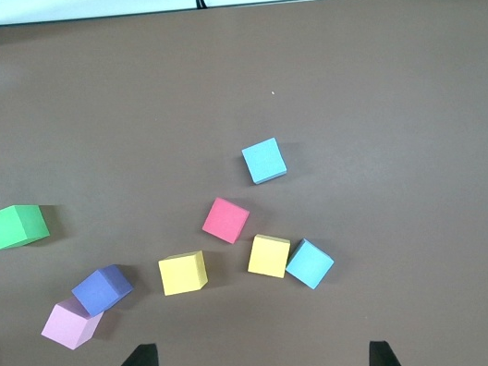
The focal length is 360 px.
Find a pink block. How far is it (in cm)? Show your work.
Position in the image: (70, 325)
Opposite edges: (51, 312), (93, 332)
Span in the image = √((93 - 51)² + (332 - 312)²) = 47 px
Physical span ≈ 7.7 cm
Depth = focal length × physical span / span in the image = 360 × 7.7 / 47 = 59.0 cm
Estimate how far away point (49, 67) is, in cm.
65.1
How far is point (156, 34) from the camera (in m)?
0.647
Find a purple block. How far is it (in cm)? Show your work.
Position in the image: (103, 288)
Opposite edges: (91, 274), (114, 304)
Span in the image = √((114 - 91)² + (304 - 274)²) = 38 px
Physical span ≈ 6.4 cm
Depth = focal length × physical span / span in the image = 360 × 6.4 / 38 = 60.6 cm
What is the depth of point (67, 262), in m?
0.666
